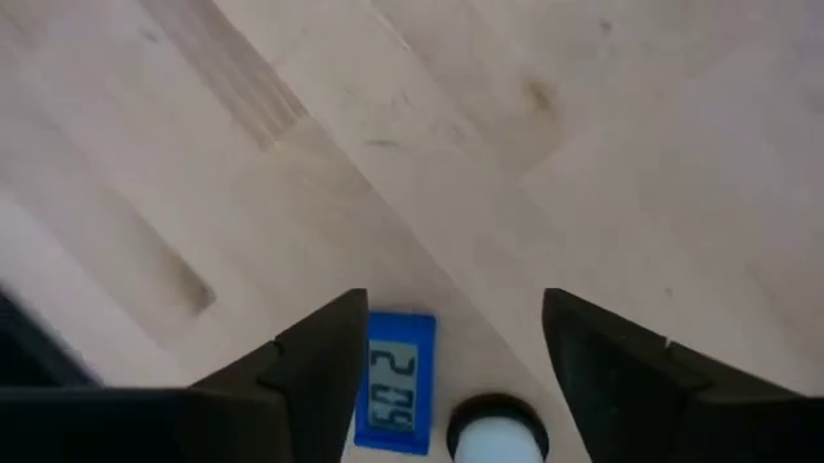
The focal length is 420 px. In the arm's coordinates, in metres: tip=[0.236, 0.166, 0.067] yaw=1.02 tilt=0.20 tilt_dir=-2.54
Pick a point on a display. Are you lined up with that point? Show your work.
Display: at (395, 399)
Spot straight below the gripper: (469, 232)
Gap right in the image: about -0.027 m
Gap up in the image: about -0.072 m
Image right, in the arm's axes = (cos(yaw), sin(yaw)) = (cos(1.02), sin(1.02)) = (0.523, 0.852)
Image up, in the arm's axes = (-sin(yaw), cos(yaw)) = (-0.852, 0.523)
Move = gap right * image right + gap up * image up = -0.027 * (0.523, 0.852) + (-0.072) * (-0.852, 0.523) = (0.047, -0.061) m
New position = tip + move = (0.236, 0.166) + (0.047, -0.061) = (0.283, 0.105) m
Length of the move = sqrt(0.047^2 + (-0.061)^2) = 0.077 m
Lined up (within 0.02 m)? 0.077 >= 0.02, so no
